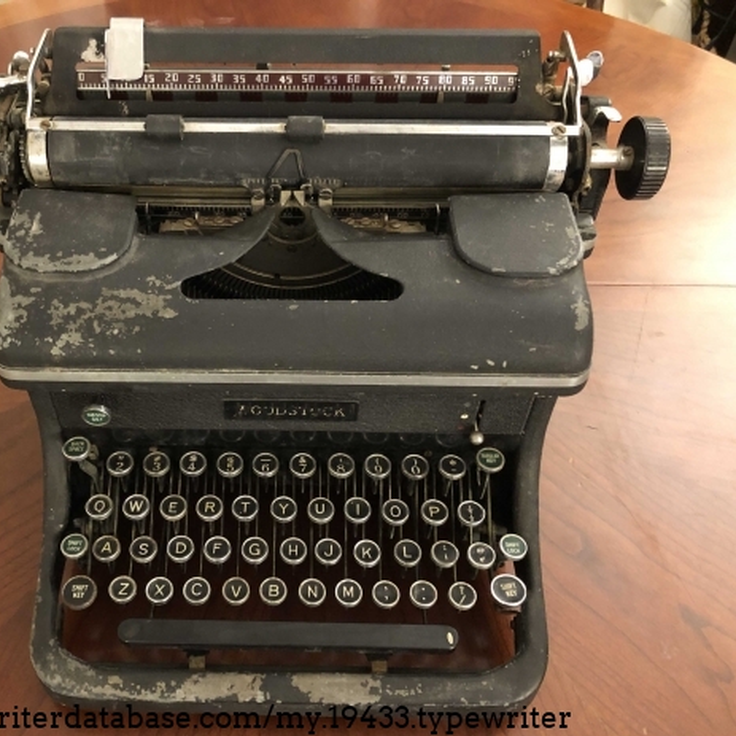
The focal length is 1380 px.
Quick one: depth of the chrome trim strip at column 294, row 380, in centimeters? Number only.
66.4
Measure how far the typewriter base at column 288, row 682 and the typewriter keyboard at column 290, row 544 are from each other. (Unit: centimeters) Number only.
7.0
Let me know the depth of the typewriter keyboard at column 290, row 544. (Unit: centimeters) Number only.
71.4
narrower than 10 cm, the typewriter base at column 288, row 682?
No
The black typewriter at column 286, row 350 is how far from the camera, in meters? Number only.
0.660
